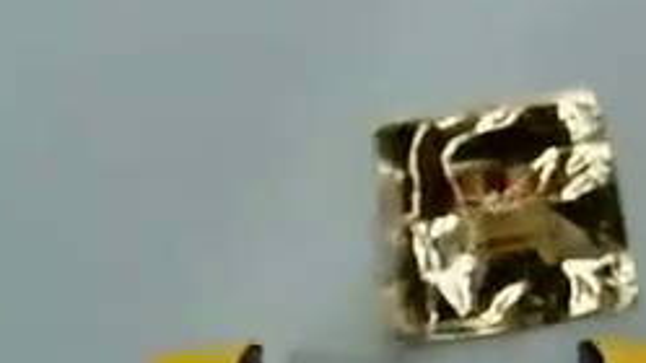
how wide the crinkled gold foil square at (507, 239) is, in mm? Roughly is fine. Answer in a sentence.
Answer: A grasp on the crinkled gold foil square at (507, 239) requires a jaw opening of about 63 mm.
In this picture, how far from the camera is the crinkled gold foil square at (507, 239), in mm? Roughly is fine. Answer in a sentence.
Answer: The depth of the crinkled gold foil square at (507, 239) is 137 mm.
